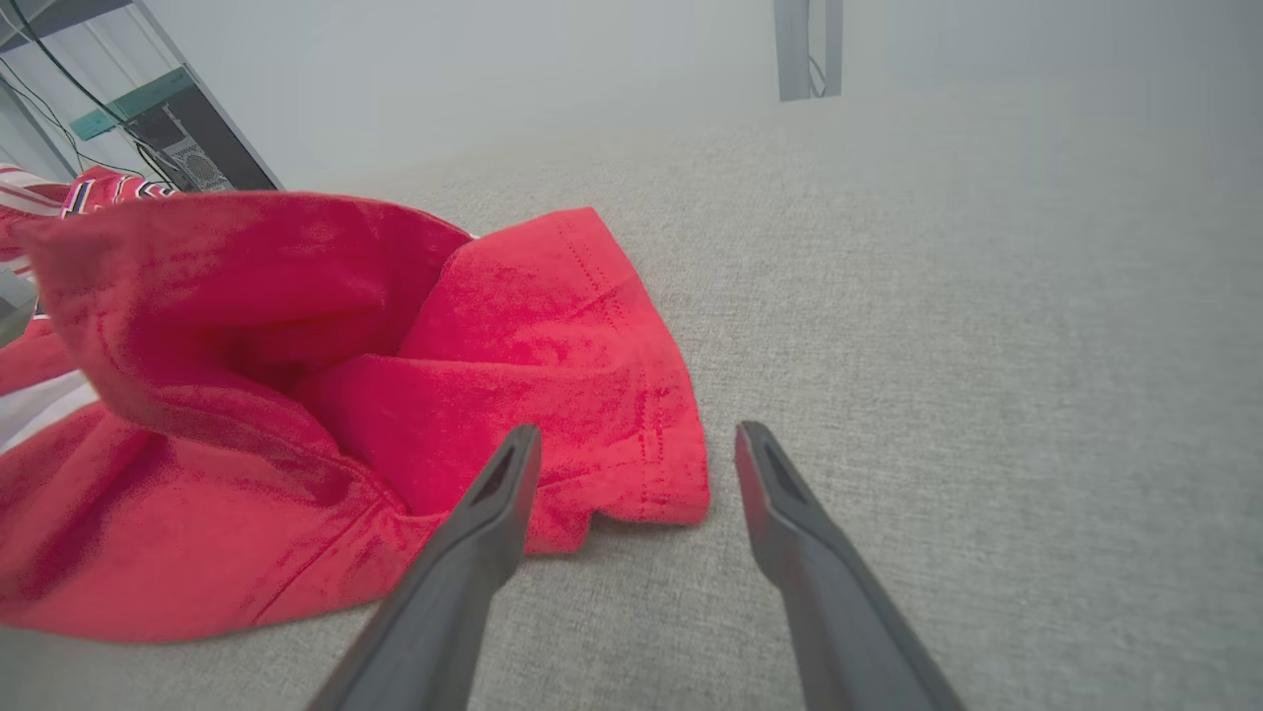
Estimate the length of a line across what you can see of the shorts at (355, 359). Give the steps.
Actual size ~ 11.7 cm
Endpoints: (355, 197), (355, 604)
Size in pixels = 604 - 197 = 407 px
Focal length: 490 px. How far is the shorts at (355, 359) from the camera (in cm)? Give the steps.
Distance from the camera = focal length * actual size / size in pixels = 490 * 11.7 / 407 = 14.1 cm
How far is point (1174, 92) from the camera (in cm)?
22.4
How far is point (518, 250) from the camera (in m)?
0.18
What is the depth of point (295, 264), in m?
0.14
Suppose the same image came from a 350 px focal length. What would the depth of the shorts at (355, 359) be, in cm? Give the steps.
Distance from the camera = focal length * actual size / size in pixels = 350 * 11.7 / 407 = 10.1 cm
